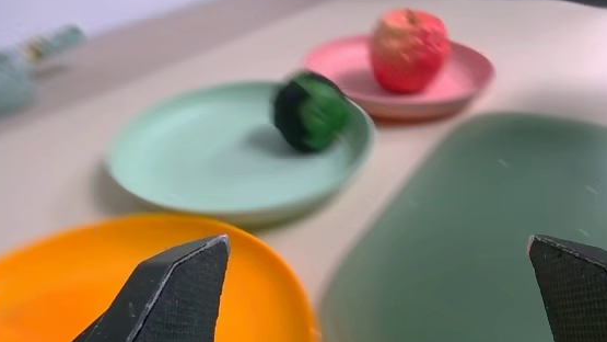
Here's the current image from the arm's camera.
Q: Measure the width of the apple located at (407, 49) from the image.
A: 3.0 inches
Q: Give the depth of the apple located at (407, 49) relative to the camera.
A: 15.0 inches
